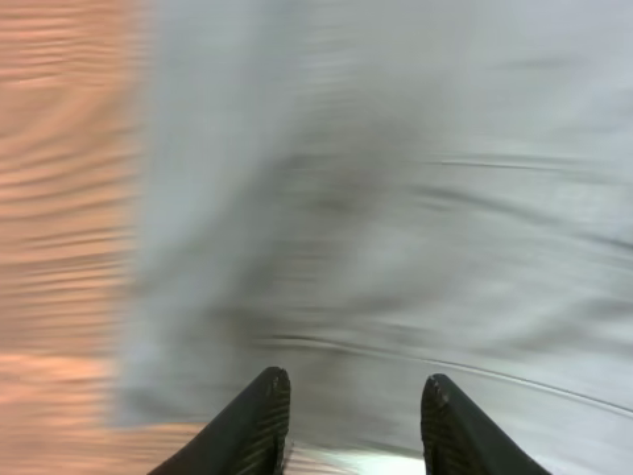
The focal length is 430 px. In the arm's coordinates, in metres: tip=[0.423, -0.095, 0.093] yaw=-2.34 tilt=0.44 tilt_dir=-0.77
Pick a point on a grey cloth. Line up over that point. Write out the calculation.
Grey cloth: pixel (464, 198)
Where the gripper would land: (356, 311)
Offset right in the image ≈ 0.047 m
Offset up in the image ≈ 0.050 m
Image right, in the arm's axes = (cos(yaw), sin(yaw)) = (cos(-2.34), sin(-2.34)) = (-0.696, -0.718)
Image up, in the arm's axes = (-sin(yaw), cos(yaw)) = (0.718, -0.696)
Move = offset right × image right + offset up × image up = 0.047 × (-0.696, -0.718) + 0.050 × (0.718, -0.696) = (0.003, -0.069) m
New position = tip + move = (0.423, -0.095) + (0.003, -0.069) = (0.426, -0.164) m
Length of the move = √(0.003² + (-0.069)²) = 0.069 m
Lined up before the move (within 0.02 m)? 0.069 ≥ 0.02, so no
